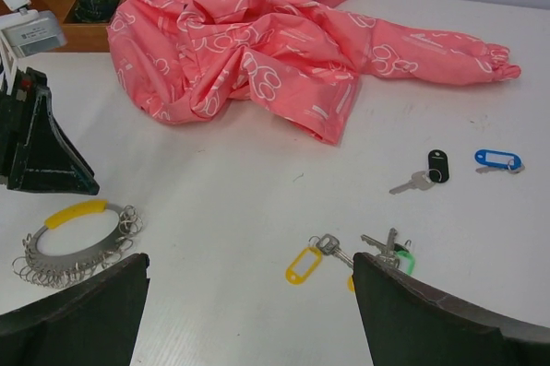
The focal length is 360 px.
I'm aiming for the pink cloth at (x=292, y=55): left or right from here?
Right.
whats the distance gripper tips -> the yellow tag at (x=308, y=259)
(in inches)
Roughly 10.1 inches.
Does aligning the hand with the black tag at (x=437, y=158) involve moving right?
Yep.
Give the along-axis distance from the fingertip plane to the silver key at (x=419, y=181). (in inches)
Roughly 8.7 inches.
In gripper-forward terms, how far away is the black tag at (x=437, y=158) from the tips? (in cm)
Roughly 24.9 centimeters.
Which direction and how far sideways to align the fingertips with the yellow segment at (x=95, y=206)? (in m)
Left 0.200 meters.
